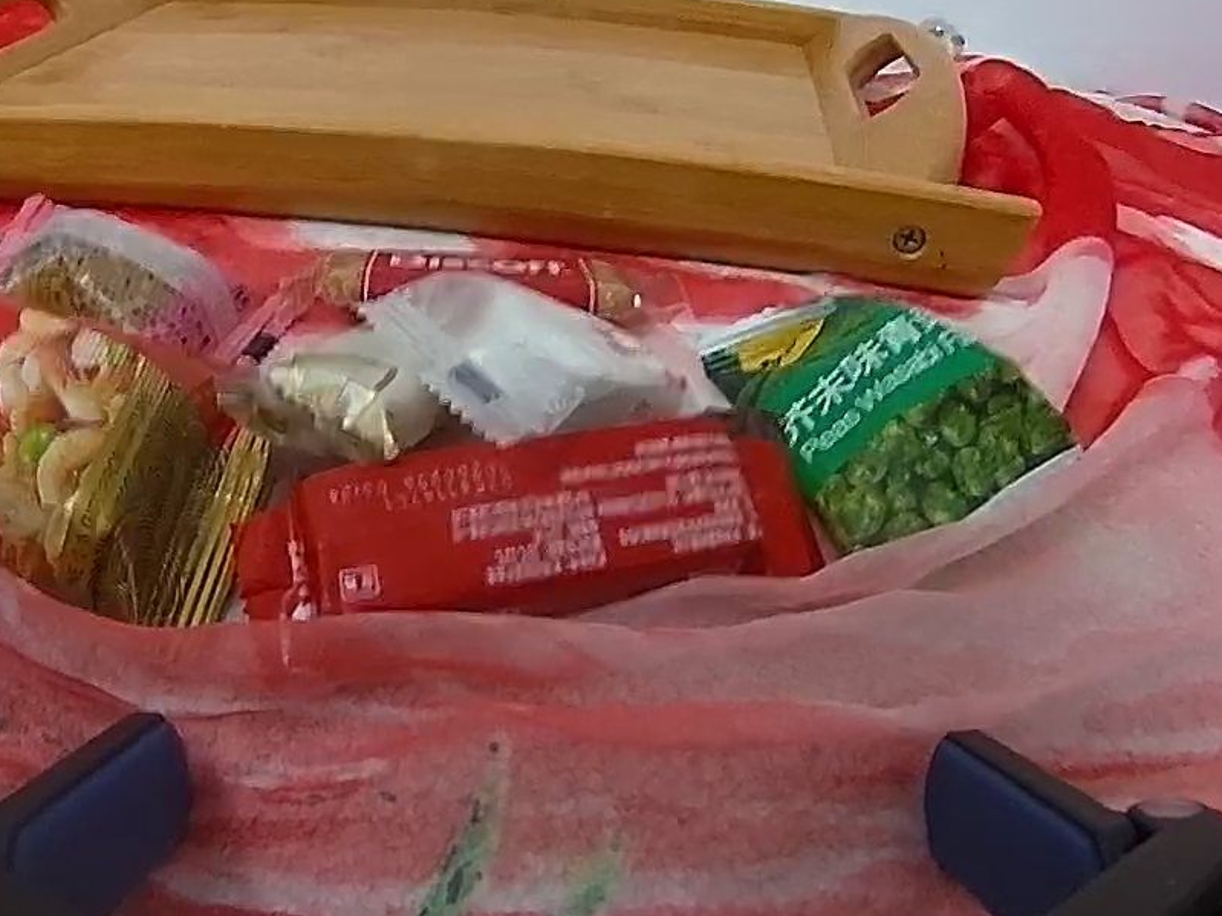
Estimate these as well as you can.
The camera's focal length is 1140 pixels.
Input: If the robot picked up the green pea packet, which horizontal direction would it need to carry it to reach the bamboo tray seen at 253,133?
A: right
B: left
Output: B
Input: To put the green pea packet at the bamboo tray seen at 253,133, which way in the frame must it move? Select up or down.
A: down
B: up
Output: B
Input: Quick check: is the green pea packet less than 0.02 meters wide?
A: Yes
B: No
Output: B
